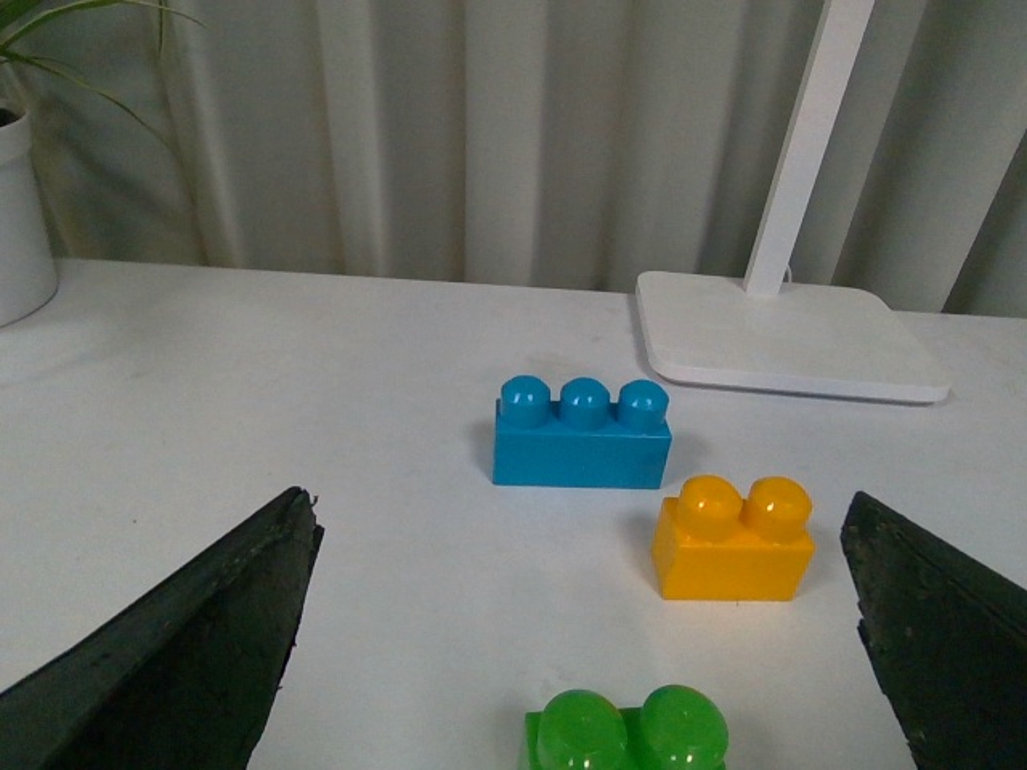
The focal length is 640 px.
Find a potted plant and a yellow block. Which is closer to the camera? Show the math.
Potted plant: at (24, 210), depth: about 46.8 cm
Yellow block: at (737, 541), depth: about 28.4 cm
Comparison: 28.4 < 46.8
Closer to the camera: yellow block
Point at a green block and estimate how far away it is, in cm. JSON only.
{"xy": [629, 737], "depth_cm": 20.6}
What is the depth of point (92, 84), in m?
0.552
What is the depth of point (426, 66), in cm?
56.6
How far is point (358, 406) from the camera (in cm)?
42.0
